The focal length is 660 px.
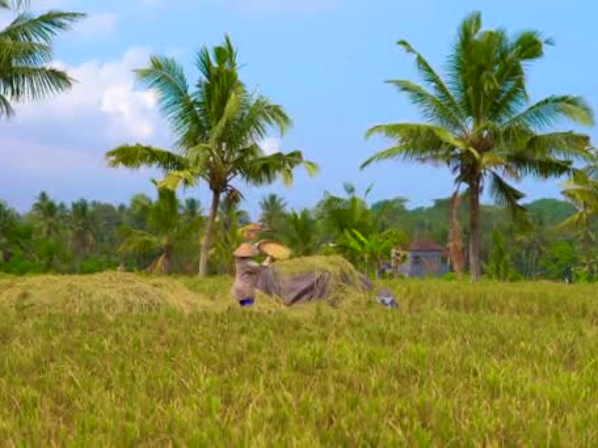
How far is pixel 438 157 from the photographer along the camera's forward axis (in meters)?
22.4

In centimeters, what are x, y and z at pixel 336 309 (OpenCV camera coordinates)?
(46, 106, 821)

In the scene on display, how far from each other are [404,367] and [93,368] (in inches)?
70.2

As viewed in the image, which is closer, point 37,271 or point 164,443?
point 164,443

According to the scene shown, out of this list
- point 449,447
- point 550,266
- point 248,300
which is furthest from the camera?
point 550,266

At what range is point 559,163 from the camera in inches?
850

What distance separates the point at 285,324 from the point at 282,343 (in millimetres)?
1228

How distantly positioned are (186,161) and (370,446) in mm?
18709

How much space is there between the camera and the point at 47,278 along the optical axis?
9.55 m

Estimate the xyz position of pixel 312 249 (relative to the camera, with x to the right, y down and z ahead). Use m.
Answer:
(0.71, 1.33, 34.53)

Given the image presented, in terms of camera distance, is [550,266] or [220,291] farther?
[550,266]

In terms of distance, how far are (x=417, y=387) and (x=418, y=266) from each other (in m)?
72.6

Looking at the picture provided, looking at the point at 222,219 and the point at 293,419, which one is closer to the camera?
the point at 293,419

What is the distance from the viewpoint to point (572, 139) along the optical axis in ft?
67.5

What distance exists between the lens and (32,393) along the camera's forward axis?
124 inches

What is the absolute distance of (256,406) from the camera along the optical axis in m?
2.88

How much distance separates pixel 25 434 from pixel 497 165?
66.2ft

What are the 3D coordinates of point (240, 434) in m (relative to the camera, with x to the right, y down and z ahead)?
(-0.22, 0.79, 2.47)

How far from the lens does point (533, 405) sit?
2.91 m

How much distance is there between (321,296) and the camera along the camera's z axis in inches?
404

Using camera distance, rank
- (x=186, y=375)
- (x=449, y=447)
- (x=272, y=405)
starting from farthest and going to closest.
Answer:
(x=186, y=375) > (x=272, y=405) > (x=449, y=447)

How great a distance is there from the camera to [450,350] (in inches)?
172

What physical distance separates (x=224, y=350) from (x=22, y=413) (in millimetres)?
1688
